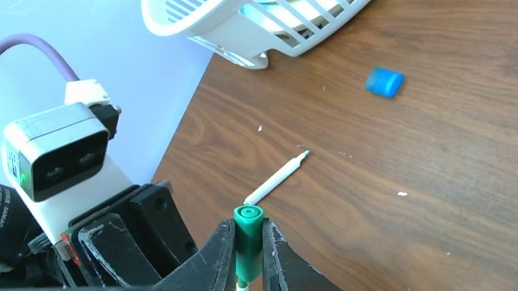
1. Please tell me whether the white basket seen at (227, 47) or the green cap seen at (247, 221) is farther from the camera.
The white basket, it's more distant.
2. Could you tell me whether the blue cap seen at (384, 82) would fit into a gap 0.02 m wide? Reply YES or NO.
NO
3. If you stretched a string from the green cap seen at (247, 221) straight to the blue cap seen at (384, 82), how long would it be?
The distance is about 0.293 m.
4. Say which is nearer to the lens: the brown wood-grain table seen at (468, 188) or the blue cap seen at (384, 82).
That's the brown wood-grain table.
